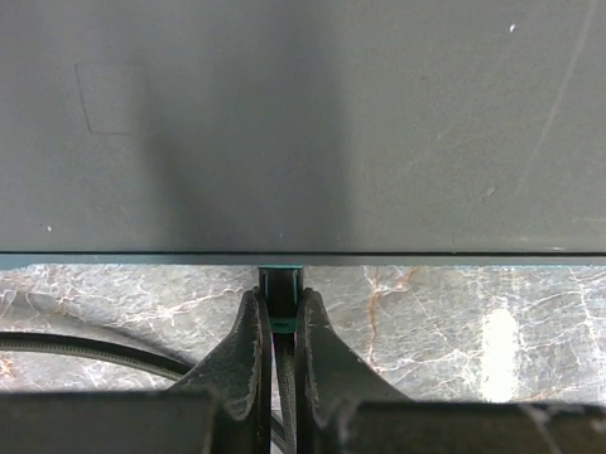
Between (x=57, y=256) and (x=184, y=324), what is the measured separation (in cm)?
7.1

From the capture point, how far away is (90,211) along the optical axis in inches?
3.93

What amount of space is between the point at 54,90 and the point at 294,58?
0.04 metres

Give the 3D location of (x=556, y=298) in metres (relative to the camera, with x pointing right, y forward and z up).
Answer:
(0.082, 0.160, -0.023)

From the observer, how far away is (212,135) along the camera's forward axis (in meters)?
0.09

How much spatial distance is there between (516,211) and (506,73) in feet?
0.09

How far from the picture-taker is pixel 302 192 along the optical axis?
9.7 centimetres

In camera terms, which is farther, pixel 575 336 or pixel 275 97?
pixel 575 336

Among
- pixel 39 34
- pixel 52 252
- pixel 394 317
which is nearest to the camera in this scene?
pixel 39 34

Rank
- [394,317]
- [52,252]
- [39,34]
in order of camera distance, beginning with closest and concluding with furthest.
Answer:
[39,34], [52,252], [394,317]

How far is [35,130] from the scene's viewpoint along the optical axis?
92 millimetres

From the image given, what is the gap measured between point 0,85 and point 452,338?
148 mm

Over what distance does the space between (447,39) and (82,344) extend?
156 mm

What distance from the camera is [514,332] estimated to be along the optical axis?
167 millimetres

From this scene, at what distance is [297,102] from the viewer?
0.290 feet

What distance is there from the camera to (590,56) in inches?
3.30

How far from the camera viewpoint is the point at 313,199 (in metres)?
0.10

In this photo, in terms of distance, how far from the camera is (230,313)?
0.17 m

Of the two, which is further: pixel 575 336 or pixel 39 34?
pixel 575 336

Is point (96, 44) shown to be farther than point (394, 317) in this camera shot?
No

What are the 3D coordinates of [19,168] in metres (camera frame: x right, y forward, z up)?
(-0.056, 0.096, 0.012)

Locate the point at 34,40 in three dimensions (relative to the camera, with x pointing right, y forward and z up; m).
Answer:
(-0.046, 0.084, 0.032)

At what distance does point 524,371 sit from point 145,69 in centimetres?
15.9
